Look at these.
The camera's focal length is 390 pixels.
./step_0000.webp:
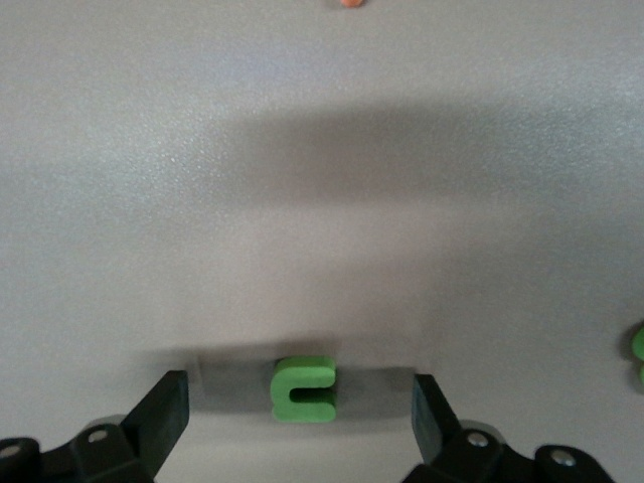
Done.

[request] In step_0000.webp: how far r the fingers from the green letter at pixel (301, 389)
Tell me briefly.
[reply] About 1.5cm.
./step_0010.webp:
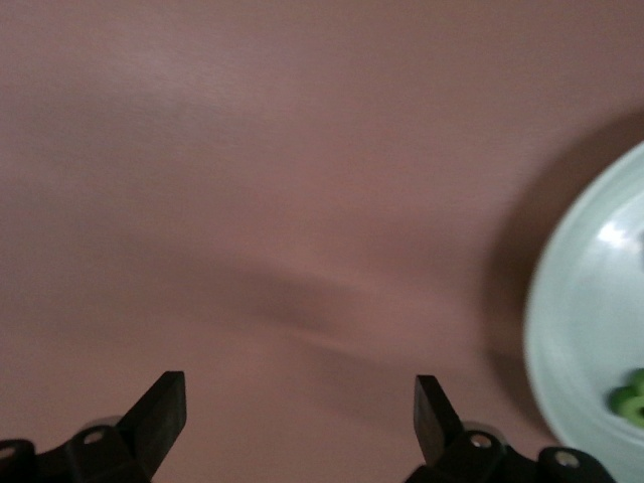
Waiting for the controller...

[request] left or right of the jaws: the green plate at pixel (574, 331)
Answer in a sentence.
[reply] For the green plate at pixel (574, 331), it's right.
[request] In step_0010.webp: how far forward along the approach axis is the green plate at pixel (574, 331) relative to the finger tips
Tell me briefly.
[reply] Around 3.8cm forward.
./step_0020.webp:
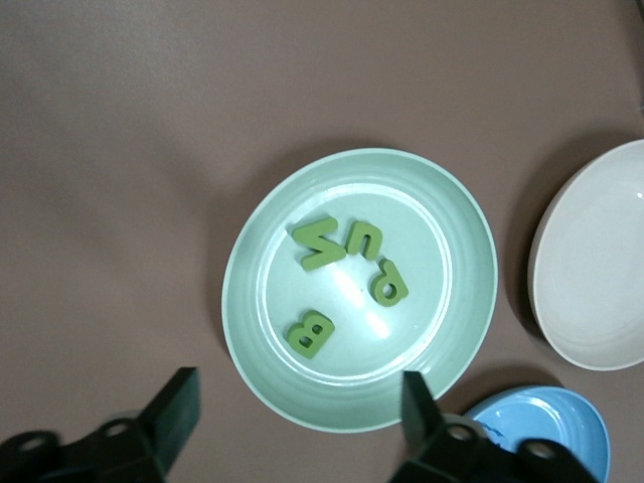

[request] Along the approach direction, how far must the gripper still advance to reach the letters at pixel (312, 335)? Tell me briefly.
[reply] 10.8cm from the fingertips.
